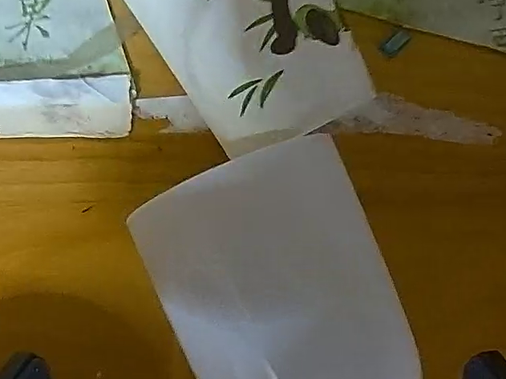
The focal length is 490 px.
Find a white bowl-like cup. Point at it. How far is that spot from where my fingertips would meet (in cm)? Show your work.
Where the fingertips would meet: at (251, 343), depth ≈ 13.1 cm
White bowl-like cup: at (261, 256), depth ≈ 12.1 cm
Forward = object depth - fingertip depth = 12.1 - 13.1 = -1.0 cm
Right of the fingertips ≈ 0.3 cm
Down from the fingertips ≈ -2.5 cm
Distance = √(forward² + right² + down²) = √((-1.0)² + 0.3² + (-2.5)²) = 2.7 cm
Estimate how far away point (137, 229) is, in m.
0.13
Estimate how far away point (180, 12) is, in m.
0.13
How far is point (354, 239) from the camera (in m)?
0.13
